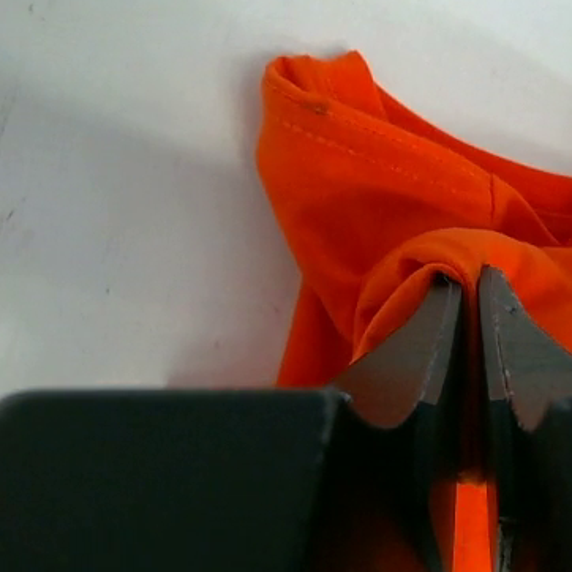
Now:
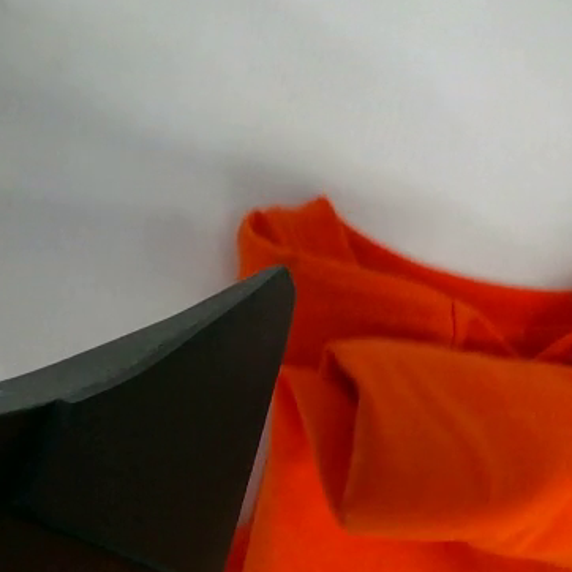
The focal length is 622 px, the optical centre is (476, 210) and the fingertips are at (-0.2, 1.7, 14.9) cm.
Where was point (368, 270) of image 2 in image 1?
[403, 131]
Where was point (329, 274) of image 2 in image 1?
[362, 125]
